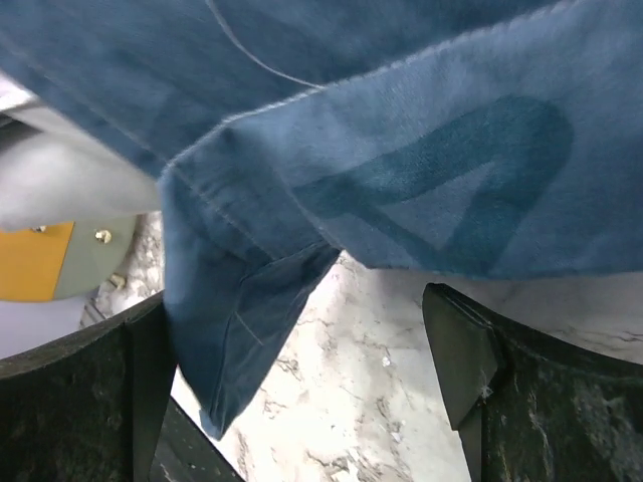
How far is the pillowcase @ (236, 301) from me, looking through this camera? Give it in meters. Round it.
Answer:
about 0.13 m
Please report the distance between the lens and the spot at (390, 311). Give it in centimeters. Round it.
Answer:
about 27 cm
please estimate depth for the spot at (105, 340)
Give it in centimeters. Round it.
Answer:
about 9 cm
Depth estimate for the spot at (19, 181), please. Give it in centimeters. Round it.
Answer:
about 15 cm
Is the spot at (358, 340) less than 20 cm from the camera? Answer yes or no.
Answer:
no
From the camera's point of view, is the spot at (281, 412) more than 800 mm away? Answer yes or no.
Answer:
no
